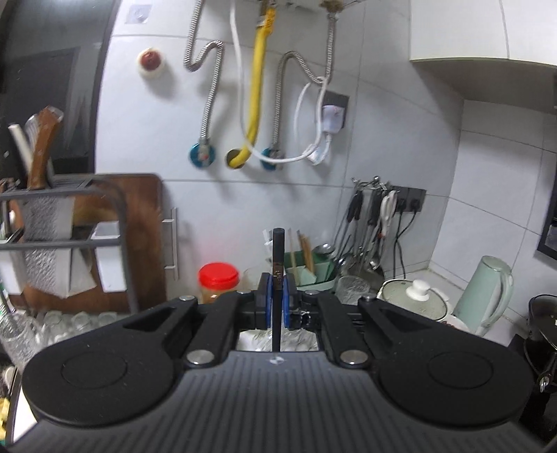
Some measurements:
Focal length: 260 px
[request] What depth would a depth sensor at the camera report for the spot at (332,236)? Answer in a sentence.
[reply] It's 0.749 meters away.
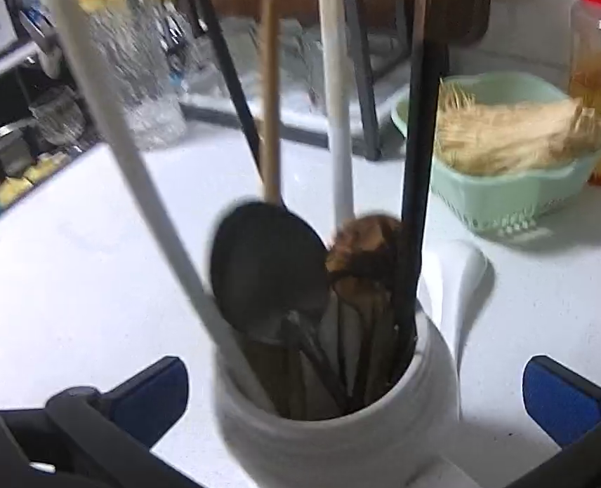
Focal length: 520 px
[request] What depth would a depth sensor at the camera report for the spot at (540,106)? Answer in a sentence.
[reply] It's 0.303 meters away.
